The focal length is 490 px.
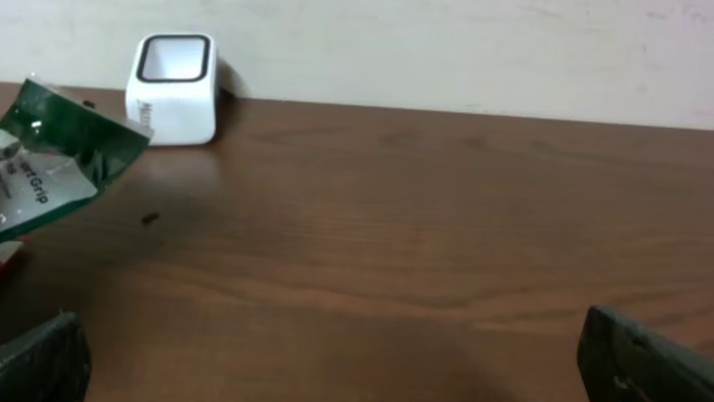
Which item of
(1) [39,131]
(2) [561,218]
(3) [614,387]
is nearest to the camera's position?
(3) [614,387]

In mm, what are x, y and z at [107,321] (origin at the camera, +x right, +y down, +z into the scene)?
(-158, 77, 302)

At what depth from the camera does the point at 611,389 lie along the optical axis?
90 mm

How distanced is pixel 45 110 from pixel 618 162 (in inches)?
20.17

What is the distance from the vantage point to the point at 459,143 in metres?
0.535

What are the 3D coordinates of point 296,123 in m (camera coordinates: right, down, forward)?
(-0.070, -0.089, 0.553)

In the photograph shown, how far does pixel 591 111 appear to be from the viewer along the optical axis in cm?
59.0

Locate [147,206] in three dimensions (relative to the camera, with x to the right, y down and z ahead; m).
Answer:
(-0.178, 0.004, 0.404)

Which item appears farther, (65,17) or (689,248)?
(65,17)

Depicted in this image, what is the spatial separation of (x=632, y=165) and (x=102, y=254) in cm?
50.4

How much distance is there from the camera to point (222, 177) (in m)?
0.449

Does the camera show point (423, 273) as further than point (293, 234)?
No

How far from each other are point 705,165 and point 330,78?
414mm

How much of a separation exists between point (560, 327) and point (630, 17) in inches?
15.02

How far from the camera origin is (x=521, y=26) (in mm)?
540

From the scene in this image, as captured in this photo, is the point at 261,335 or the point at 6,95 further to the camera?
the point at 6,95

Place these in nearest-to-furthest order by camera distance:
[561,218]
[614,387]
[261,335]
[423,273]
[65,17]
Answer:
[614,387]
[261,335]
[423,273]
[561,218]
[65,17]

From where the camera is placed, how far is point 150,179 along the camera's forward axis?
440 mm

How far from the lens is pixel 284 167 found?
471mm

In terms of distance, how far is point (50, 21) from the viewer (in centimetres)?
57.0

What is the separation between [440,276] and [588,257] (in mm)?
122

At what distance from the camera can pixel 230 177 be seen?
0.450 m

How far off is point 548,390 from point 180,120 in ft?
1.275
